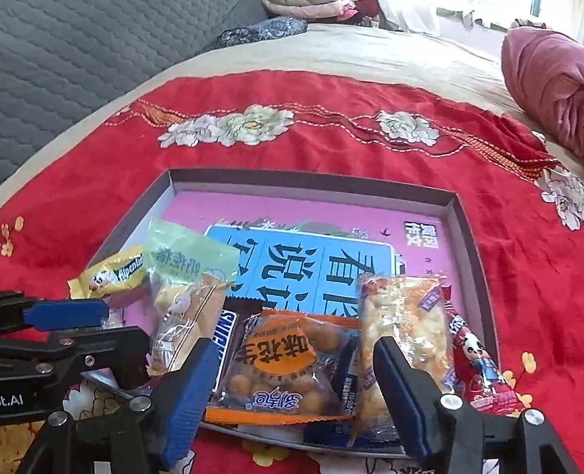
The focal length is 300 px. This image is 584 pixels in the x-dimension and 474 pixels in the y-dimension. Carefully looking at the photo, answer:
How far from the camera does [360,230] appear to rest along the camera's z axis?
26.6 cm

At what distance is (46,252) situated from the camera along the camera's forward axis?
0.876 feet

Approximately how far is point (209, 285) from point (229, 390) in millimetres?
62

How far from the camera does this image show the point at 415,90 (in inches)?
19.45

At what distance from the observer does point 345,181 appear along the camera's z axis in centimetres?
28.0

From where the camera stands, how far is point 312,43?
0.92 metres

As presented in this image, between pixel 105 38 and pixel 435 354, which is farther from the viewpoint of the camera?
pixel 105 38

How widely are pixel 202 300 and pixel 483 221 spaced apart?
0.884ft

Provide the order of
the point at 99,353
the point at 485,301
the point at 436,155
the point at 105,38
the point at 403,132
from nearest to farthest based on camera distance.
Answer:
the point at 99,353 → the point at 485,301 → the point at 436,155 → the point at 403,132 → the point at 105,38

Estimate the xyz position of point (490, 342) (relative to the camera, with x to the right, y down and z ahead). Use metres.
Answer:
(0.126, 0.064, 0.153)

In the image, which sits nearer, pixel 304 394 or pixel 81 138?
pixel 304 394

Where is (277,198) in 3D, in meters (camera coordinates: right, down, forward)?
(-0.014, -0.038, 0.302)

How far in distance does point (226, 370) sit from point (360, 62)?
0.80 metres

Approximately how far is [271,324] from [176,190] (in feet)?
0.71

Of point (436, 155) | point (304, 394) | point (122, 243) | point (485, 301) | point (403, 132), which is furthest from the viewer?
point (403, 132)

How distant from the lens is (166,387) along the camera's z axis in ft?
0.27

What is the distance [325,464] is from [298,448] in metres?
0.03

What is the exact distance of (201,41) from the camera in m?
0.97

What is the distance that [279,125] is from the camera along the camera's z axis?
40.5 centimetres

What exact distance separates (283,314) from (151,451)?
0.13 m

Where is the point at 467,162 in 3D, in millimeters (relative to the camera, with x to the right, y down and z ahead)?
(224, -101, 335)

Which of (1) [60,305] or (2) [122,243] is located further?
(2) [122,243]

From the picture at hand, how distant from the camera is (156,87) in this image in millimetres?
643
